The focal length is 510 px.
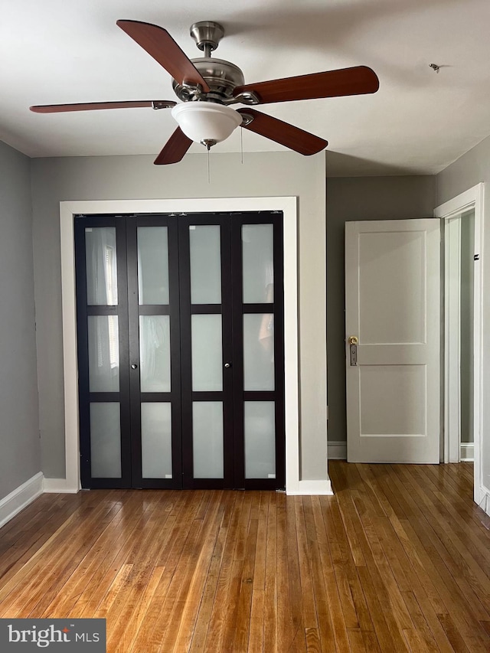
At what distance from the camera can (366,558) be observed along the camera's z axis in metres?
2.87

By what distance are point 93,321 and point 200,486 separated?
151 centimetres

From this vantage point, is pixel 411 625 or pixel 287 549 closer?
pixel 411 625

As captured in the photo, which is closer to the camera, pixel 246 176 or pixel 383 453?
pixel 246 176

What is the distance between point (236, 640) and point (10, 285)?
104 inches

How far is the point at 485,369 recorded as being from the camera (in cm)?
355

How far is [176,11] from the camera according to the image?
1.91 m

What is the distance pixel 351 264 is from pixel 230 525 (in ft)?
7.90

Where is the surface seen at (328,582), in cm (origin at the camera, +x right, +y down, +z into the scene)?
(42, 131, 262)

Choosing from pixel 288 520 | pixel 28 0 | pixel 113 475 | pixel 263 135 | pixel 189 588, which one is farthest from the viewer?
pixel 113 475

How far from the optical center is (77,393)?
3.92 meters

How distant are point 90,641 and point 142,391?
1929 millimetres

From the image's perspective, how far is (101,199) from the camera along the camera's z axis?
12.6 feet

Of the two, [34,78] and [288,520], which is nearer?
[34,78]

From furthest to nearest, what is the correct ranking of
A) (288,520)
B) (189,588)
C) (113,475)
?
1. (113,475)
2. (288,520)
3. (189,588)

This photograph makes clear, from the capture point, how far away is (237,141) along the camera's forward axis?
351 centimetres

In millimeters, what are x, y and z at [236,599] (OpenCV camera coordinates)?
(-39, 1323, 2482)

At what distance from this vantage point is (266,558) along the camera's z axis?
2.88 m

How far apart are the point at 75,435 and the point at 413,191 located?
11.6ft

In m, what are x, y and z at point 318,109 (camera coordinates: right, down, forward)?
(0.41, -1.22, 2.88)

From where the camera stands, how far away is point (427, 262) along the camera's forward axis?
444 cm

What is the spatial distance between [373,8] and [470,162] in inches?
85.1

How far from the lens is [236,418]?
12.7 feet
